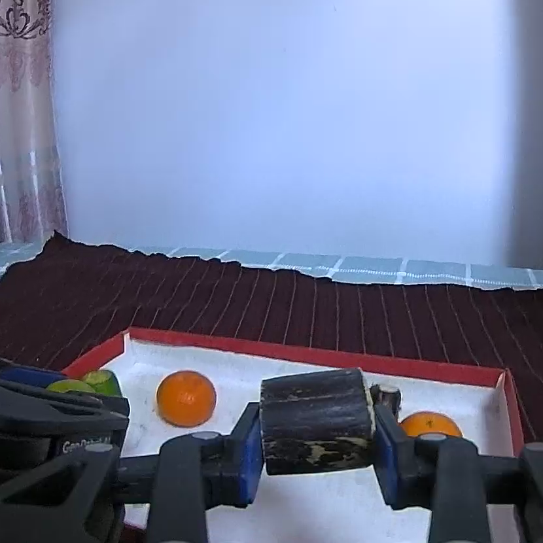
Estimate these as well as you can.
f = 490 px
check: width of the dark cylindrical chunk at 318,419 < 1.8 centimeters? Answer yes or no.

no

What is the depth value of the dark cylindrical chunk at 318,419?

12.4 centimeters

